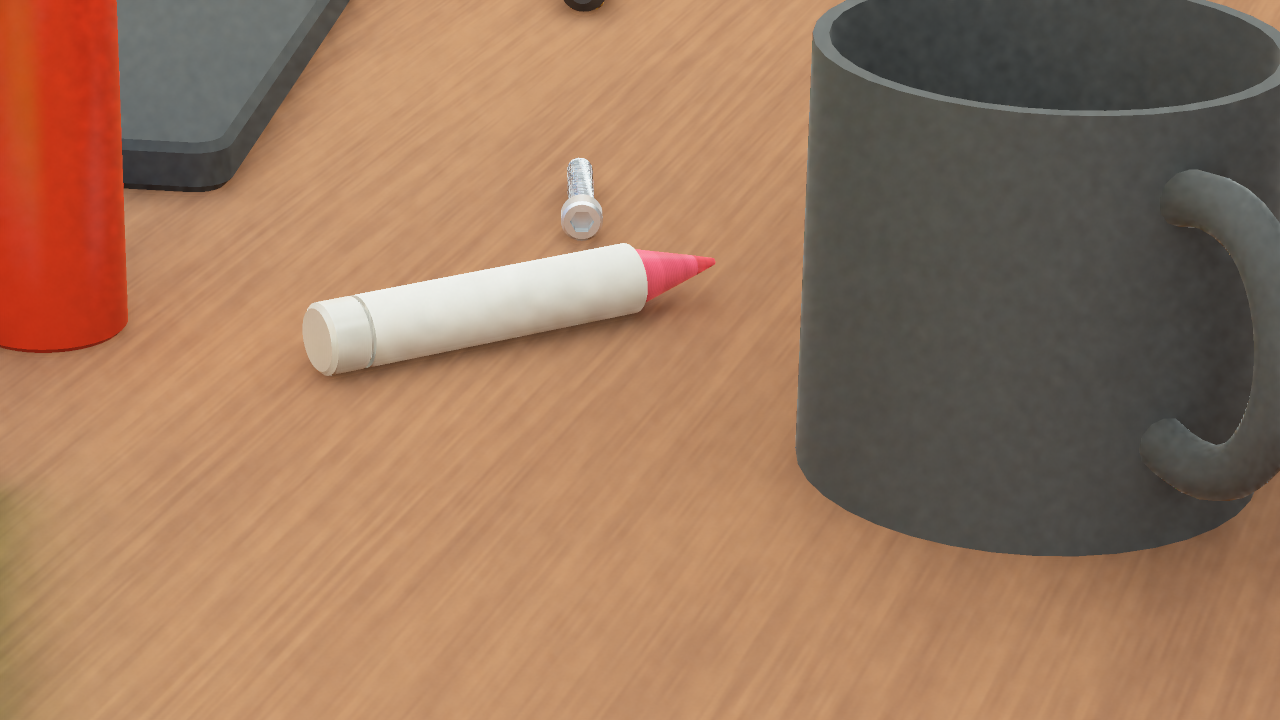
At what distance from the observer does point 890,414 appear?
623mm

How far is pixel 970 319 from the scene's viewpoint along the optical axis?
608 mm

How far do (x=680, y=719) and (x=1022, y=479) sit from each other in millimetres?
91

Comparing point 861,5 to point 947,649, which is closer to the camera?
point 947,649

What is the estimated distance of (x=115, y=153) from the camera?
2.284 ft

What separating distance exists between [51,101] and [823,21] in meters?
0.155

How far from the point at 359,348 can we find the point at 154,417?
4.4 centimetres

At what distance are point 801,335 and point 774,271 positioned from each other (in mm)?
103

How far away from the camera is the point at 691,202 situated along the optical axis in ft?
2.607

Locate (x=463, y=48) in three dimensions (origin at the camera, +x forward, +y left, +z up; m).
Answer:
(0.903, 0.046, 0.081)

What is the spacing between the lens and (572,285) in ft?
2.335

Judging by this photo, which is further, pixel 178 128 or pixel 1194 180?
pixel 178 128

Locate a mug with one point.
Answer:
(1041,270)

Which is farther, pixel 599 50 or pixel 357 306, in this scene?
pixel 599 50

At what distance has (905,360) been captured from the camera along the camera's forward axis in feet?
2.026

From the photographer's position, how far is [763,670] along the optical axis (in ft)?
1.895

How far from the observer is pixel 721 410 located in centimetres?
68.1

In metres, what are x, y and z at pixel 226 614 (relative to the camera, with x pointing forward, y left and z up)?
(0.593, 0.071, -0.043)
